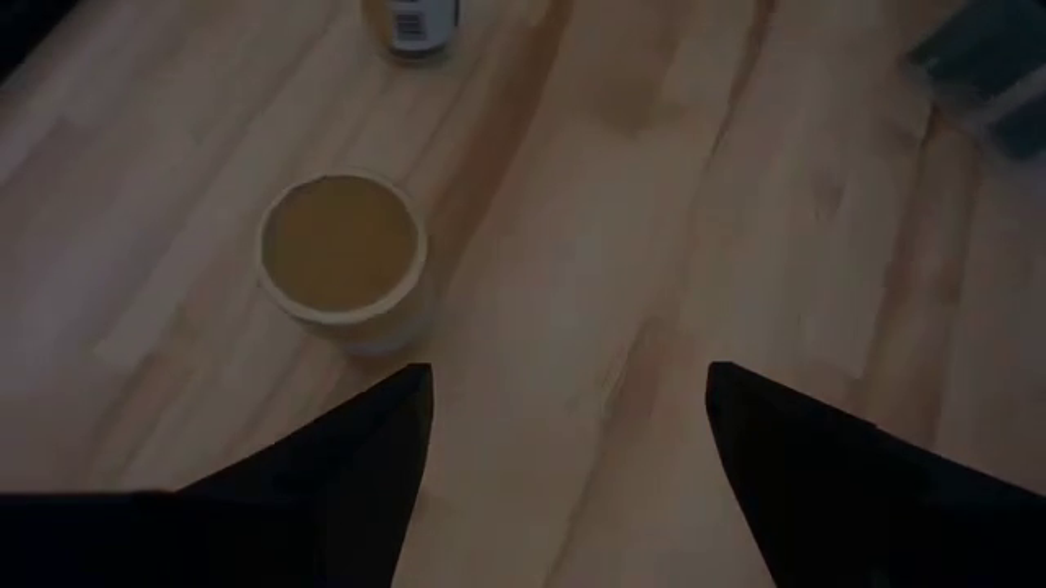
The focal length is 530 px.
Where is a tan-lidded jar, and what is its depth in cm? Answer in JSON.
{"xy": [344, 237], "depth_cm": 18.4}
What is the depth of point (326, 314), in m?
0.174
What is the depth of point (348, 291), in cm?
17.8
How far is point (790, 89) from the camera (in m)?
0.369
